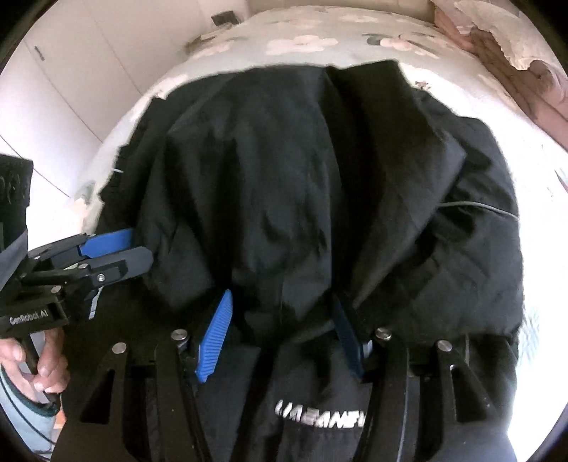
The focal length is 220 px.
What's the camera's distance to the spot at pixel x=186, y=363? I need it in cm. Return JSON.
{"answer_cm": 6.2}
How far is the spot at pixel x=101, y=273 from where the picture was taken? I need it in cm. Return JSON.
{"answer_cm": 9.3}
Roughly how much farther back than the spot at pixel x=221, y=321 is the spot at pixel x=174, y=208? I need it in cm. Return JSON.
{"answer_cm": 2.7}
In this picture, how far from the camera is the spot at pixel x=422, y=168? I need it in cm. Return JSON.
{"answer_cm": 9.6}
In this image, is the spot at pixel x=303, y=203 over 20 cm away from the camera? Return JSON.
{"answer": false}
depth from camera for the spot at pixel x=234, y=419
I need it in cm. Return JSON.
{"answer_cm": 12.4}
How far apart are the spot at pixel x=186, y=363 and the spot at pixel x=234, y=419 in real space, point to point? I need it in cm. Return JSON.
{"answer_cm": 11.8}
